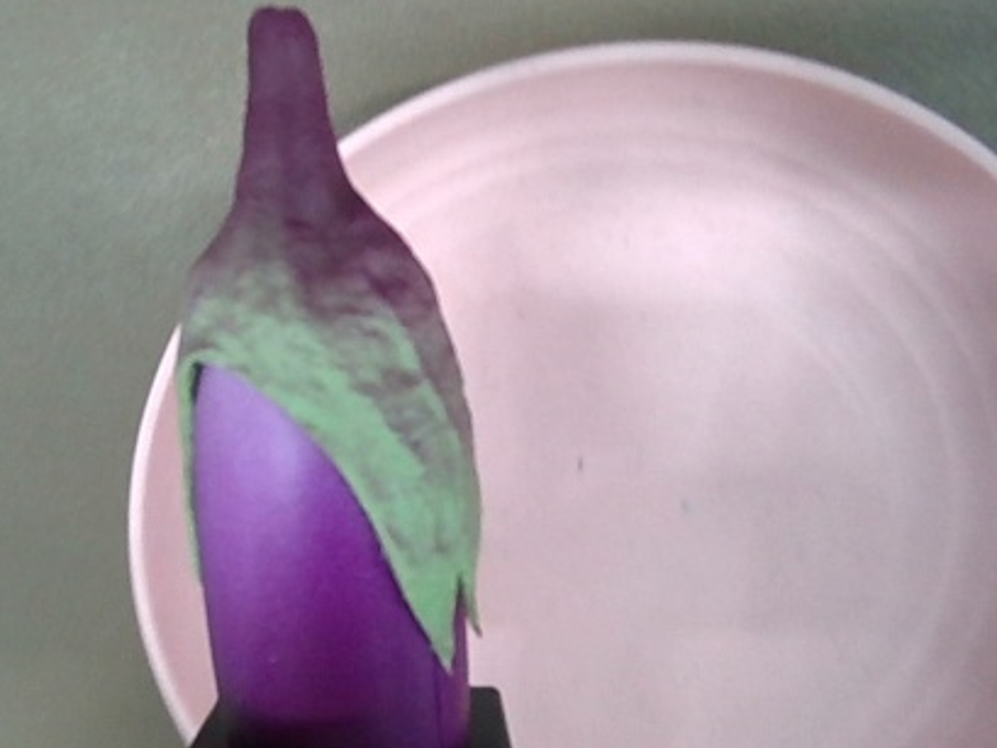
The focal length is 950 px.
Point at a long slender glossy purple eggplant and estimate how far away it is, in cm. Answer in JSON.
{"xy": [327, 420], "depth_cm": 10.1}
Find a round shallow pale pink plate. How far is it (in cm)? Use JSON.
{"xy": [820, 444], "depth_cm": 19.7}
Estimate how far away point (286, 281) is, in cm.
10.1
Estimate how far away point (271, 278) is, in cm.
10.1
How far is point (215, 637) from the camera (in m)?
0.116
